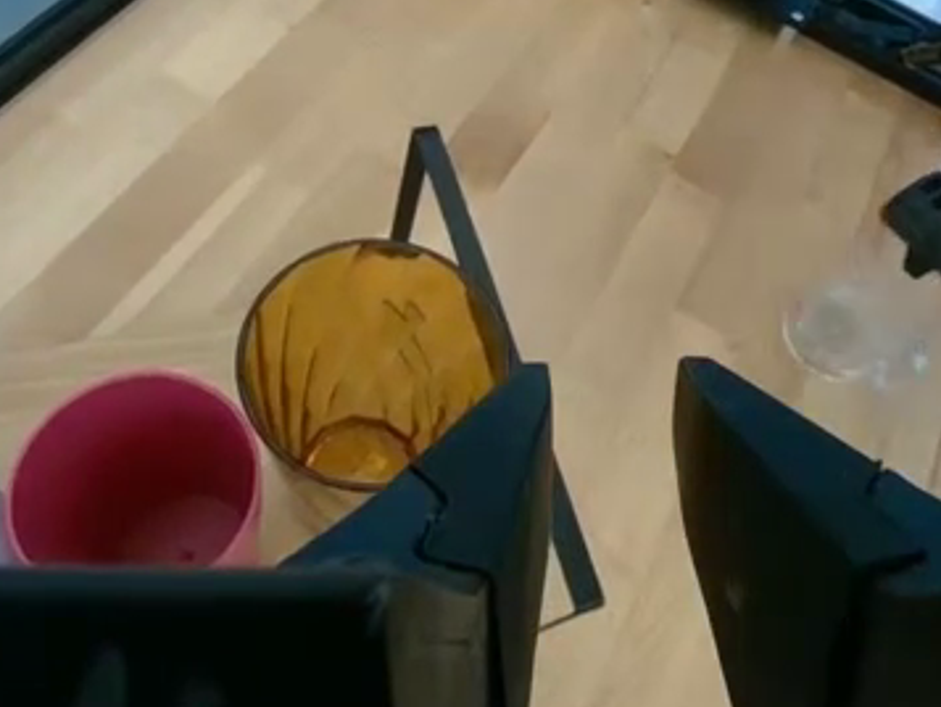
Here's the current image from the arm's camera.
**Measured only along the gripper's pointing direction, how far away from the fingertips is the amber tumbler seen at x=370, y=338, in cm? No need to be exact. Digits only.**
22

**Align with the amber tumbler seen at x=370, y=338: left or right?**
left

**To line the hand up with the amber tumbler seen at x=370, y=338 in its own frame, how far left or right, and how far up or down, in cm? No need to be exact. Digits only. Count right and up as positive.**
-7, -10

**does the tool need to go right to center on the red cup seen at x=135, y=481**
No.

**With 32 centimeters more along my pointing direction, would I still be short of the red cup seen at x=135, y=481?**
No.

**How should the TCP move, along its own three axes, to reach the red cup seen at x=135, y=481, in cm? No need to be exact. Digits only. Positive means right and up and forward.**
-16, -14, 19

